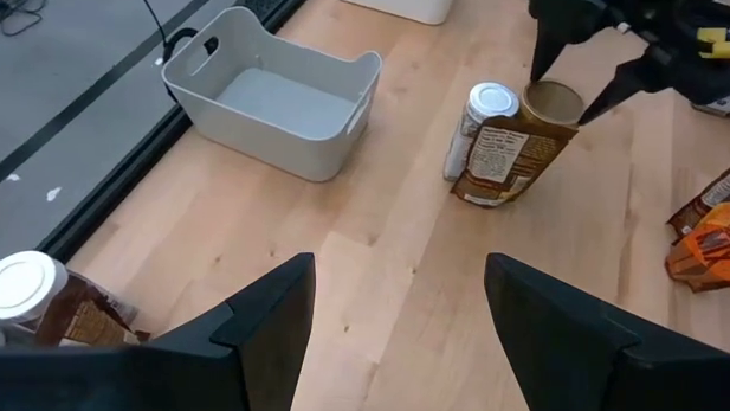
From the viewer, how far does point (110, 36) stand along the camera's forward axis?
174.7 cm

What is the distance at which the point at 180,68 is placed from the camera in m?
0.392

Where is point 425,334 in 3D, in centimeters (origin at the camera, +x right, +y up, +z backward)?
(5.3, -11.4, -33.9)

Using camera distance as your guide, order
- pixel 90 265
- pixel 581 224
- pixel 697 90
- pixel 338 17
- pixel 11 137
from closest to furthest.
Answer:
1. pixel 697 90
2. pixel 90 265
3. pixel 581 224
4. pixel 338 17
5. pixel 11 137

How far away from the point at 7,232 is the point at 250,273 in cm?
138.1

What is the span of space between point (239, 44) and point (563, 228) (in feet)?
1.381

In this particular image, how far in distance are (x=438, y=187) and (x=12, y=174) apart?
64.32 inches

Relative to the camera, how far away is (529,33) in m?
0.567

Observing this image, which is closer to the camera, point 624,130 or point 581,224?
point 581,224

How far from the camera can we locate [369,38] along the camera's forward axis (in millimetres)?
540

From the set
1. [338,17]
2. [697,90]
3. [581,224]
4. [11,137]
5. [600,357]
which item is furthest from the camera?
[11,137]

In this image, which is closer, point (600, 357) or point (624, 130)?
point (600, 357)

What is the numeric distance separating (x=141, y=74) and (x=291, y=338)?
1.908 m

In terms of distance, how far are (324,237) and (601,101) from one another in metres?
0.263

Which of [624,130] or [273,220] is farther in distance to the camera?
[624,130]

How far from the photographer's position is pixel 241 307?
0.073 m

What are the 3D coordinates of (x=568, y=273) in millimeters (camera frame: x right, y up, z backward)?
(201, -67, -377)

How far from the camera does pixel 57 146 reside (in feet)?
4.662

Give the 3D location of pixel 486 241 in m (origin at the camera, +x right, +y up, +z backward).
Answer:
(0.124, -0.036, -0.389)

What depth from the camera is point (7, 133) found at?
1.440m

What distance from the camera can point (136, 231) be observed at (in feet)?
1.218

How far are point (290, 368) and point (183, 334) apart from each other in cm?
2.9

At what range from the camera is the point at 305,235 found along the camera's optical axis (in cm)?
38.1
